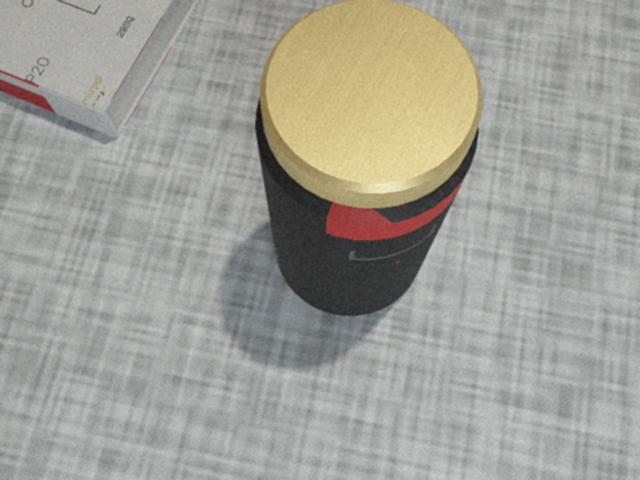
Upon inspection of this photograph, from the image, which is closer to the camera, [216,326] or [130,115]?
[216,326]

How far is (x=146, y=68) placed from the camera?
361 mm

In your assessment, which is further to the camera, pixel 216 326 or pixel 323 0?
pixel 323 0

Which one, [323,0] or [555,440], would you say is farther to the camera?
[323,0]

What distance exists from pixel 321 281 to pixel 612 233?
159mm

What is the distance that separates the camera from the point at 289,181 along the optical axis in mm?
210

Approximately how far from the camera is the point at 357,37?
0.206 m

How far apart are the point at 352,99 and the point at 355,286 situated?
0.307 ft

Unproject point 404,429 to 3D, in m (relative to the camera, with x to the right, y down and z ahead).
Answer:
(0.038, 0.085, 0.309)

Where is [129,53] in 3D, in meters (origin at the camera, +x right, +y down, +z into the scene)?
(-0.094, -0.092, 0.343)

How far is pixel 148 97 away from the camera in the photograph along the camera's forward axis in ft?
1.196

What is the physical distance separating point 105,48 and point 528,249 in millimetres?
231

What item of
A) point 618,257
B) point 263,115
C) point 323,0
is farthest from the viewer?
point 323,0

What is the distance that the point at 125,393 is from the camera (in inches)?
12.33

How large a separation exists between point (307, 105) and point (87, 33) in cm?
19.7

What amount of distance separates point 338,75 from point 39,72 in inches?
7.89

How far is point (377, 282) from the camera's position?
26.9cm

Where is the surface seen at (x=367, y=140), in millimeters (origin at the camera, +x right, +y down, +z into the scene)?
(13, -28, 195)

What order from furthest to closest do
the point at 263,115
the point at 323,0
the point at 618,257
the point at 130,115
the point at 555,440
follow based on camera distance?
the point at 323,0 → the point at 130,115 → the point at 618,257 → the point at 555,440 → the point at 263,115

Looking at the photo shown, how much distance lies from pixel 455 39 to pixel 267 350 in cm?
17.2

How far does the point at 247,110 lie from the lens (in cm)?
36.2

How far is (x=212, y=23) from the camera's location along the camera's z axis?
0.380m

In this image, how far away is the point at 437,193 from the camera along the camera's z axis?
0.209 meters
